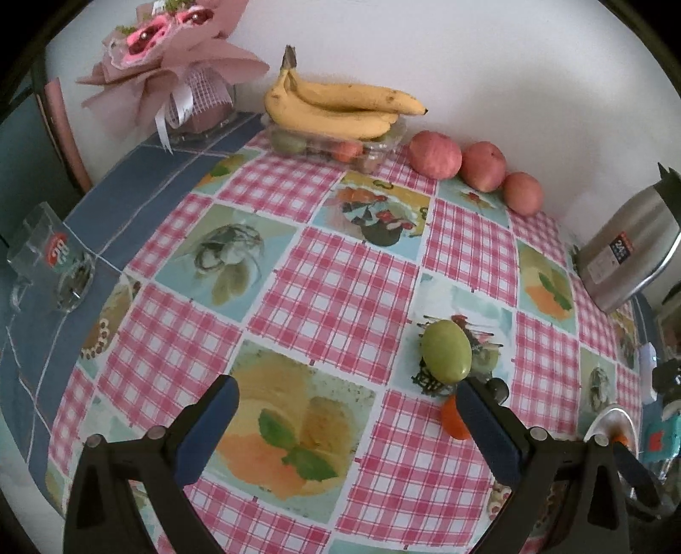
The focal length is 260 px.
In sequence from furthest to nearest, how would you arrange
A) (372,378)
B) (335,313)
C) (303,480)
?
(335,313) → (372,378) → (303,480)

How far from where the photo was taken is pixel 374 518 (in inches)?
5.61

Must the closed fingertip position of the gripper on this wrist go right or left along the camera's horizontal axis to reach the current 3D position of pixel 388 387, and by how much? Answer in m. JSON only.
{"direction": "right", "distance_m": 0.034}

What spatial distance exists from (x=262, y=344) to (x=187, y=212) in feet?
0.617

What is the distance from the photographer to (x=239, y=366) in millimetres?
187

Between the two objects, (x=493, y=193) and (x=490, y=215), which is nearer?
(x=490, y=215)

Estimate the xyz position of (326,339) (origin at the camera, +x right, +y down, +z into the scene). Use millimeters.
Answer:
(-15, 31, 206)

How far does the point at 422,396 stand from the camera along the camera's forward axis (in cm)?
19.2

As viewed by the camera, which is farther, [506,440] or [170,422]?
[170,422]

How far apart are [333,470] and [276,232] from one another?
0.218 m

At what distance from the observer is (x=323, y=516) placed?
0.140 metres

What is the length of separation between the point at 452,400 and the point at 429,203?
0.231m

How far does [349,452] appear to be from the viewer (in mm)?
167

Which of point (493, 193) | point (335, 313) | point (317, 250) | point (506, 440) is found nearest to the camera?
point (506, 440)

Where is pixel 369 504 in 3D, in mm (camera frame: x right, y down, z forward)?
(18, 150, 148)

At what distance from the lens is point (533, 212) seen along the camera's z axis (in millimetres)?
308

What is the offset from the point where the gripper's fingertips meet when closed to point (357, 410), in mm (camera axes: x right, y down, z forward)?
(10, 47, 52)

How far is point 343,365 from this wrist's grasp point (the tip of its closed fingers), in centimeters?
6.9

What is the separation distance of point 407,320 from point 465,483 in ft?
0.501

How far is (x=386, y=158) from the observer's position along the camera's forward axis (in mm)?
328

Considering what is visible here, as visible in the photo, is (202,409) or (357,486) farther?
(357,486)

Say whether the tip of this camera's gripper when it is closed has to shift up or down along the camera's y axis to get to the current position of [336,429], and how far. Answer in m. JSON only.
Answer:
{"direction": "down", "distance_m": 0.059}

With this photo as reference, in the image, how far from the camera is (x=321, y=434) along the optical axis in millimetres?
171

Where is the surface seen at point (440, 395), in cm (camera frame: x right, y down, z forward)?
(7.8, 7.8, 19.4)

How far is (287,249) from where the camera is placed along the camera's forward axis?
24.1 centimetres

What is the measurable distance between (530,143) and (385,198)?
0.902ft

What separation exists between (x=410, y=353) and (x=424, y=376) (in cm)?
2.2
